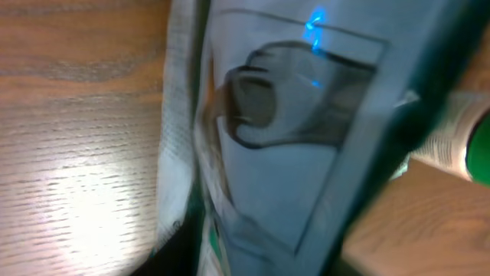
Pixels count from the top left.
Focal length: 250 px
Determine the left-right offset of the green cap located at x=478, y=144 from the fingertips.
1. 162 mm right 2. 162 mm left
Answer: 1
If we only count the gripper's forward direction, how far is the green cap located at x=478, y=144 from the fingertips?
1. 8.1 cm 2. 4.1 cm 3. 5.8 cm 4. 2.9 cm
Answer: 1
